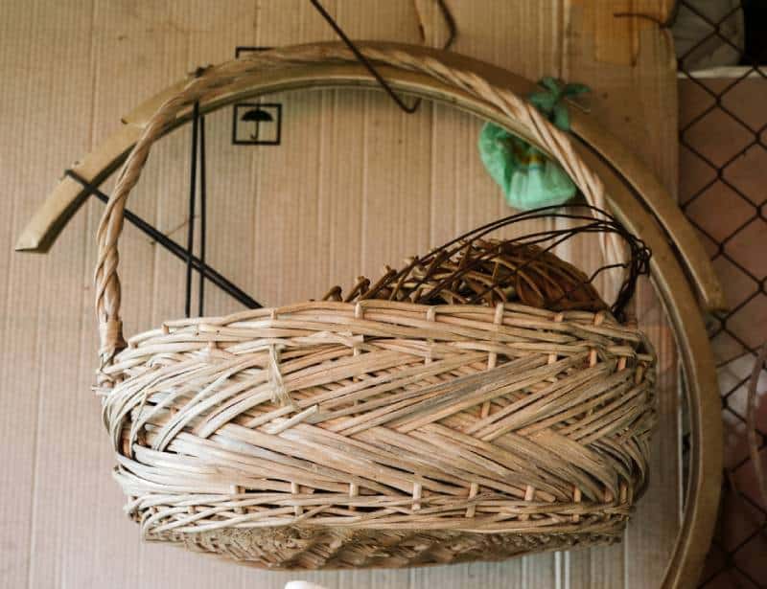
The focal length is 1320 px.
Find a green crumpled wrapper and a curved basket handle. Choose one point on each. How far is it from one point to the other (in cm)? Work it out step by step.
Green crumpled wrapper: pixel (527, 160), depth: about 101.5 cm
Curved basket handle: pixel (309, 56), depth: about 97.3 cm
Gap across the image: about 18.1 cm
Depth gap = 101.5 - 97.3 = 4.2 cm
Straight-line distance = sqrt(gap across the image^2 + depth gap^2) = sqrt(18.1^2 + 4.2^2) = 18.6 cm
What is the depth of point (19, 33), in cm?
107.2
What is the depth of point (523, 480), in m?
0.751
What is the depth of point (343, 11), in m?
1.064
